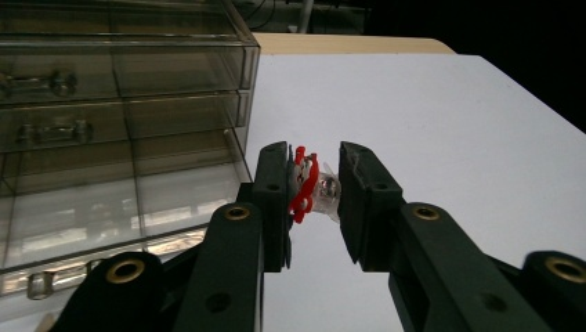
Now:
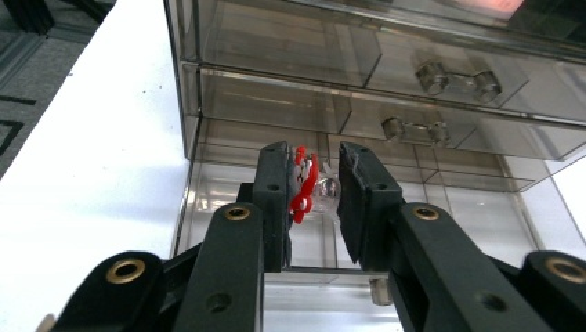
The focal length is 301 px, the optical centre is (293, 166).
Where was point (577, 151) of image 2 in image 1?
[243, 115]
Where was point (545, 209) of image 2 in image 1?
hidden
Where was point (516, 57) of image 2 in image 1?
[75, 53]
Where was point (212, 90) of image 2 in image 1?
out of view
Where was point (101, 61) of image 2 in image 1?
out of view
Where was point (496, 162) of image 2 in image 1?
[225, 140]
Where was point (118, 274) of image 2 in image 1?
on the gripper
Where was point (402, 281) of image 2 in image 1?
on the gripper
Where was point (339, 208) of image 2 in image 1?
on the gripper
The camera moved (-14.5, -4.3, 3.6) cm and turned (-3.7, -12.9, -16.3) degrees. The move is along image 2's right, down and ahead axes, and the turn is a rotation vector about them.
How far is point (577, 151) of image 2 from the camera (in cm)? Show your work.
In image 1: (243, 115)
Lens distortion: small
Without the rotation = (243, 115) rotated by (3.7, 12.9, 16.3) degrees = (329, 93)
Disparity in x = 329 - 577 = -248 px
Pixels from centre = 329 - 293 = 36 px
Depth = (focal length * move right - pixels from centre * move ahead) / disparity = (301 * (-14.5) - 36 * 3.6) / (-248) = (-4364.5 - 129.6) / (-248) = -4494.1 / (-248) = 18.1 cm
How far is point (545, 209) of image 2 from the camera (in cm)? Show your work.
In image 1: hidden, so can't triangulate
Depth by eye ≈ 21.4 cm
